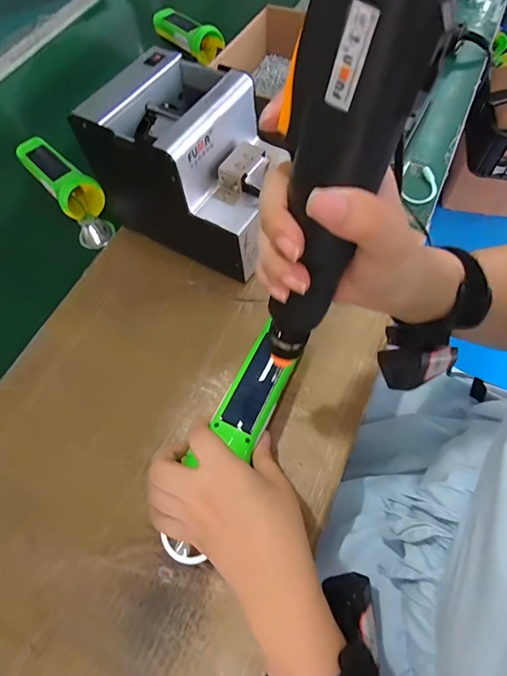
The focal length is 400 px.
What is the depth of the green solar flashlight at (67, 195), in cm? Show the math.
Opposite edges: (30, 137), (108, 243)
Physical size ≈ 16.7 cm
Size in pixels = sqrt((108 - 30)^2 + (243 - 137)^2) = 132 px
Depth = focal length * physical size / size in pixels = 400 * 16.7 / 132 = 50.6 cm
